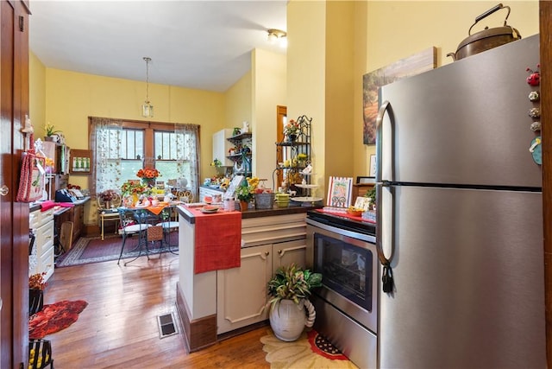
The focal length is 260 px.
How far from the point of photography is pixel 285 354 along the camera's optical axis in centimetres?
189

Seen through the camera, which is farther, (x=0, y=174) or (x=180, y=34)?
(x=180, y=34)

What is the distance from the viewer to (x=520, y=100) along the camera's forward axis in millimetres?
867

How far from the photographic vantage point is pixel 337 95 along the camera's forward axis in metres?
2.51

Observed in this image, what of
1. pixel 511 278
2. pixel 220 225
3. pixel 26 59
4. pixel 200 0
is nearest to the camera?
pixel 511 278

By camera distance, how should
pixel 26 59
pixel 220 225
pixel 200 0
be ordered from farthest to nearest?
pixel 200 0
pixel 220 225
pixel 26 59

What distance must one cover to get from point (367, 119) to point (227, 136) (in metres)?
3.82

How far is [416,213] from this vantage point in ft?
3.88

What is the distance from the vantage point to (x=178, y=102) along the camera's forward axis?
622 cm

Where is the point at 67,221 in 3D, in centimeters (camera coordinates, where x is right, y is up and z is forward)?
(-341, -61, 433)

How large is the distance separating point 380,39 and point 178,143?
16.7ft

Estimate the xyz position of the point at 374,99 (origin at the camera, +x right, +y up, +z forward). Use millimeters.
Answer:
(882, 755, 2359)

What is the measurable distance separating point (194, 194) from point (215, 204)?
422 cm

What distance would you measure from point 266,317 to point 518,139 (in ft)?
6.70

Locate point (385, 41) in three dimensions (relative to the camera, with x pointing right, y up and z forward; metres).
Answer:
(0.95, 1.23, 2.28)

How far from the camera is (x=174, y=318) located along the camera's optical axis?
237 cm

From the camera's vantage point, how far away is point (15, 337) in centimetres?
124

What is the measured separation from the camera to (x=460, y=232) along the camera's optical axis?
1.02m

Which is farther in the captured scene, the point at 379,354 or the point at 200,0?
the point at 200,0

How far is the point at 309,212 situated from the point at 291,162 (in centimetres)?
63

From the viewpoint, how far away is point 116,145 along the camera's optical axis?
5.71 m

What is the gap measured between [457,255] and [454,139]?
1.48 feet

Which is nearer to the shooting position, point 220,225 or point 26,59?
point 26,59
